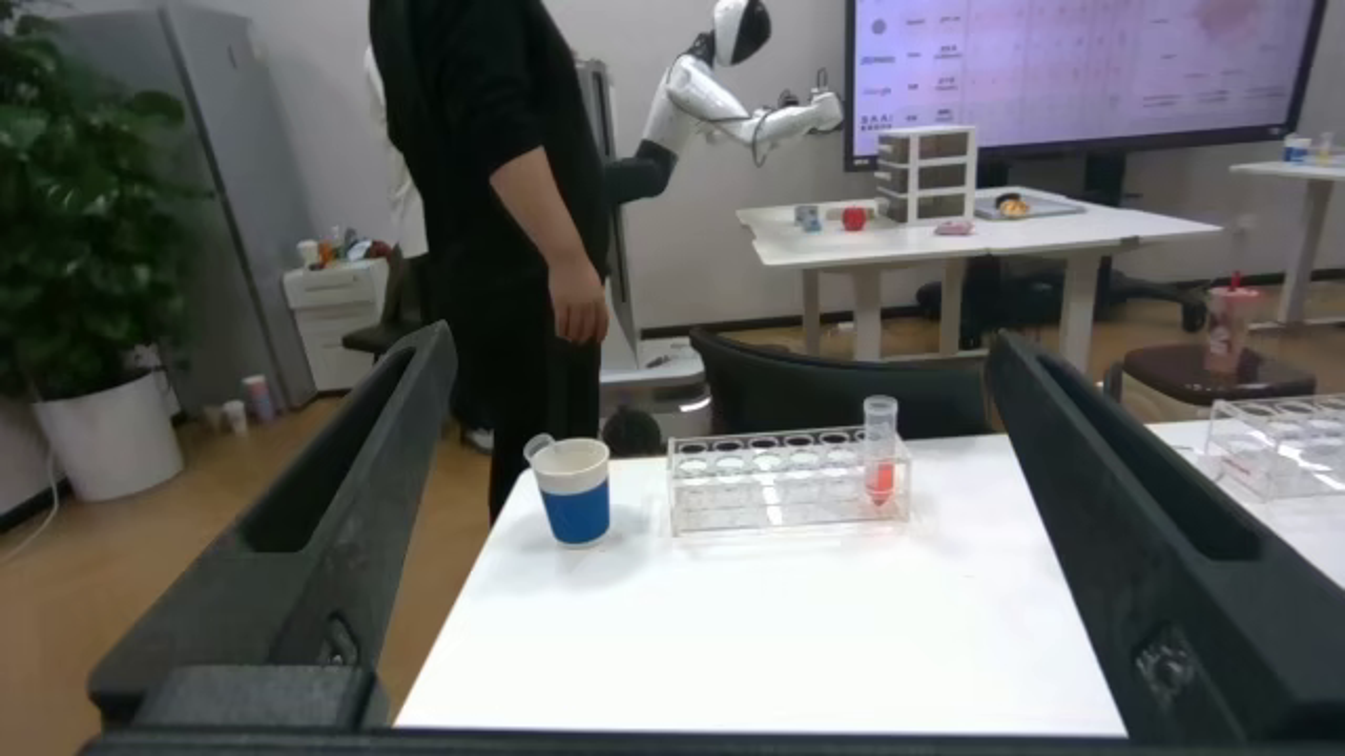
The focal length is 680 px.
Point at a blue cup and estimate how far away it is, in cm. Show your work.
Location: (572, 460)
Edges: (566, 441), (570, 544)
Size in the image = √((570 - 566)² + (544 - 441)²) = 103 px
Physical size ≈ 10.3 cm
Distance = focal length · physical size / size in the image = 680 · 10.3 / 103 = 68.0 cm
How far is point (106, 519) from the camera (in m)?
2.322
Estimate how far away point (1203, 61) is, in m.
2.762
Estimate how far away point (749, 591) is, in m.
0.594
